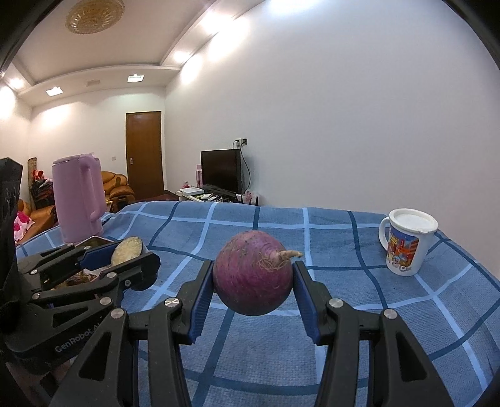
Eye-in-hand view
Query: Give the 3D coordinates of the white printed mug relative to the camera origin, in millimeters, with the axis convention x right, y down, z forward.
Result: (244, 43, 225)
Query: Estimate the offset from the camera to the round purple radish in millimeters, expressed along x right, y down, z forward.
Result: (1, 30, 91)
